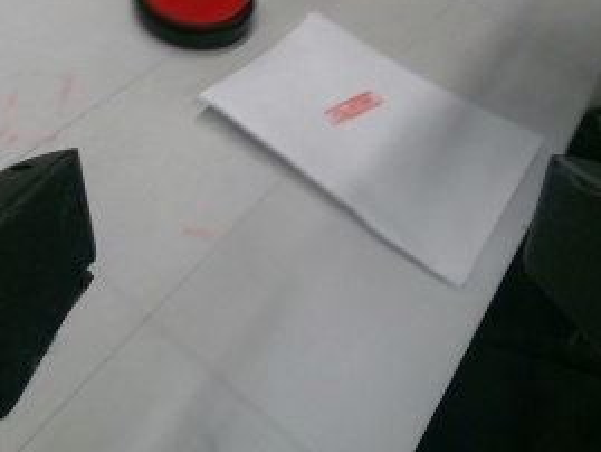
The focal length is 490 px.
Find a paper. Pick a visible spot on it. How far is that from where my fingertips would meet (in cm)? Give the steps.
Where the fingertips would meet: at (298, 198), depth ≈ 10.8 cm
Paper: at (421, 159), depth ≈ 24.8 cm
Ahead = object depth − fingertip depth = 24.8 − 10.8 = 14.0 cm
Right of the fingertips ≈ 6.9 cm
Down from the fingertips ≈ -2.6 cm
Straight-line distance = √(ahead² + right² + down²) = √(14.0² + 6.9² + (-2.6)²) = 15.8 cm
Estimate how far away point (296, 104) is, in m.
0.25
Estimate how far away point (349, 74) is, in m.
0.27
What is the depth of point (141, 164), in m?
0.22
